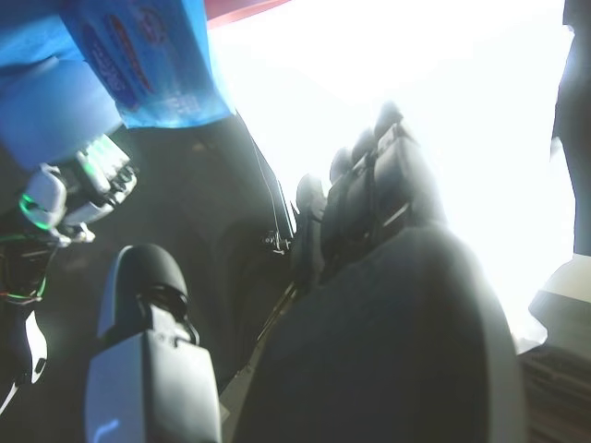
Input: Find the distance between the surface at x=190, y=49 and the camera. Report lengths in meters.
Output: The depth is 0.131 meters.
